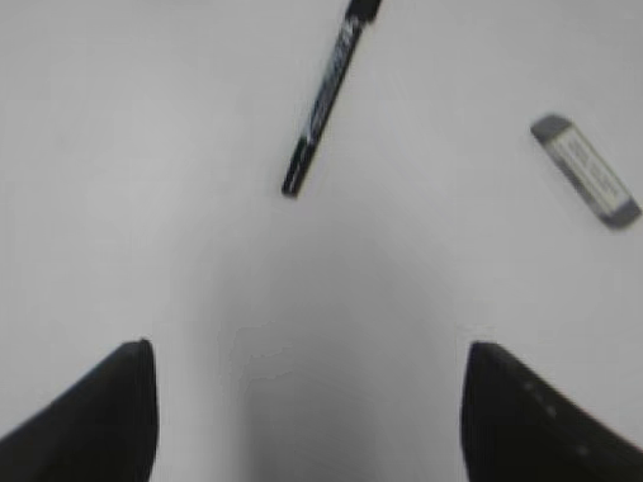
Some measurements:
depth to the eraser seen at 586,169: 30 cm
